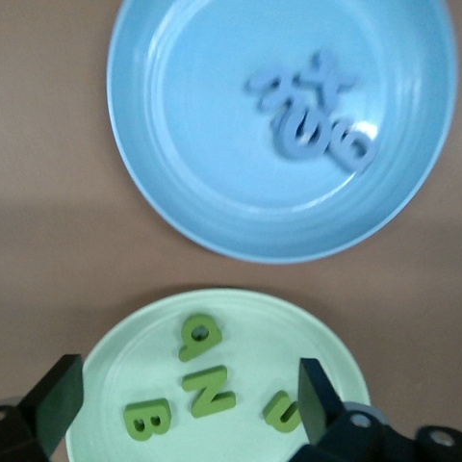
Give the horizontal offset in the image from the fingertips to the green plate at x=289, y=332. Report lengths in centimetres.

right: 5.7 cm

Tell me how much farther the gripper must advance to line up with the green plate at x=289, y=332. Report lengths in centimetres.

7.1 cm

